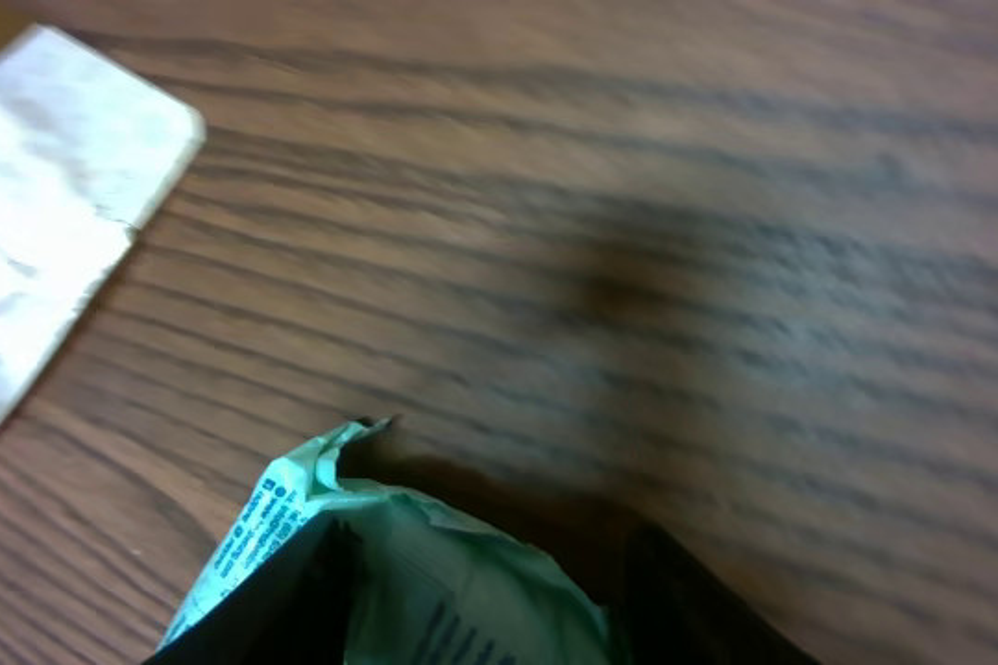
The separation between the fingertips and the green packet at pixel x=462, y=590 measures 0.012 m.
